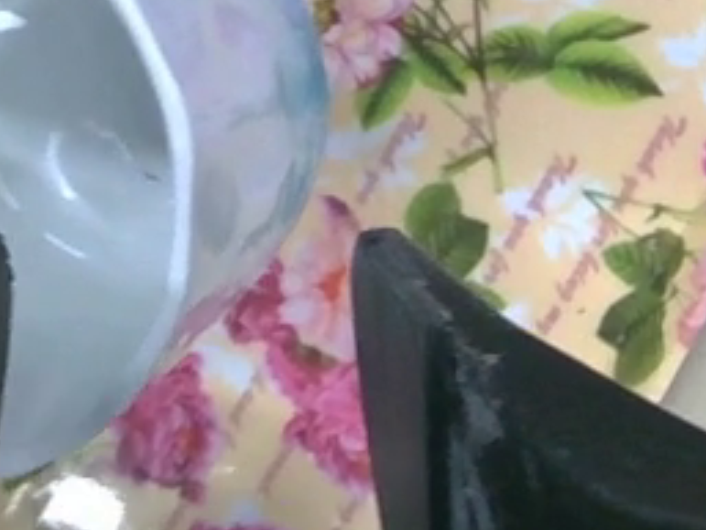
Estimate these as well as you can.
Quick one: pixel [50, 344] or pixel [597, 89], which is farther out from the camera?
Pixel [597, 89] lies farther out.
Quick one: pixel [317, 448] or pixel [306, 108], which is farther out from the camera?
Pixel [317, 448] lies farther out.
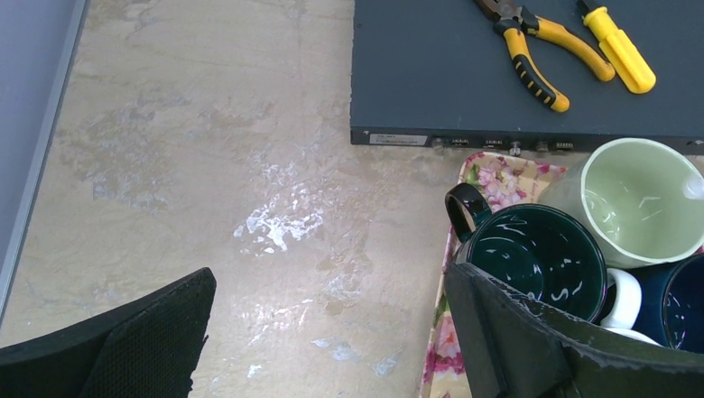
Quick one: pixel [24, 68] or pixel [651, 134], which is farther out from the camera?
Pixel [24, 68] lies farther out.
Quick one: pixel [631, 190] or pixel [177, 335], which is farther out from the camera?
Pixel [631, 190] lies farther out.
